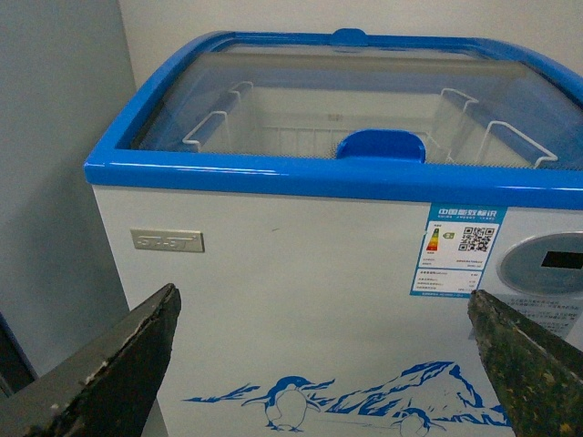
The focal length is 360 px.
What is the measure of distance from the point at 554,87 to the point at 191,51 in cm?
50.8

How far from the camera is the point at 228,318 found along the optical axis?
0.394m

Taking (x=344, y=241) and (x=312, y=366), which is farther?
(x=312, y=366)

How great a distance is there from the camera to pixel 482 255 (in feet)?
1.074

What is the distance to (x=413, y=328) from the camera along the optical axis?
38.1 centimetres

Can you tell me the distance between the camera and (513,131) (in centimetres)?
47.1

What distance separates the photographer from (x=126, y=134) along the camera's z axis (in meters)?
0.351

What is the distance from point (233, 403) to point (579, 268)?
1.385 ft

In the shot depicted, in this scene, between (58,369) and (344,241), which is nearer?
(58,369)

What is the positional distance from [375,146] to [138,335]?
27.0 cm

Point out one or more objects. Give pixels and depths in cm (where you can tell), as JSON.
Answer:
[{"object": "fridge", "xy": [274, 167], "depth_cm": 30.5}, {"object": "plain grey cabinet", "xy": [55, 164]}]

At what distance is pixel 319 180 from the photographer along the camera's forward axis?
300 mm

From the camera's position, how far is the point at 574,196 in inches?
11.33

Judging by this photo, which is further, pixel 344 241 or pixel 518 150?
pixel 518 150

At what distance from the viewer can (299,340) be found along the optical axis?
40.4cm

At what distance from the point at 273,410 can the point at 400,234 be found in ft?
1.024

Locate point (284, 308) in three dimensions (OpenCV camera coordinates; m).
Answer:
(-0.007, 0.088, 0.379)

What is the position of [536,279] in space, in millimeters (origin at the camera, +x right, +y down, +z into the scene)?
(228, 51, 335)
